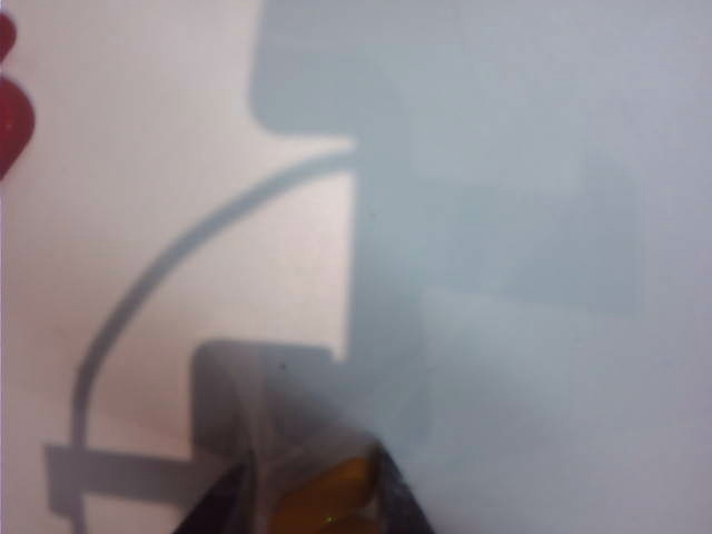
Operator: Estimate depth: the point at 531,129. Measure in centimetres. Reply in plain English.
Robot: It's roughly 8.4 cm from the lens.
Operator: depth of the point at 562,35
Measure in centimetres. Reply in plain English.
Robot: Depth: 8.0 cm.
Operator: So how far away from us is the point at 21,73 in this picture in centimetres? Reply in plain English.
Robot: Approximately 9.5 cm.
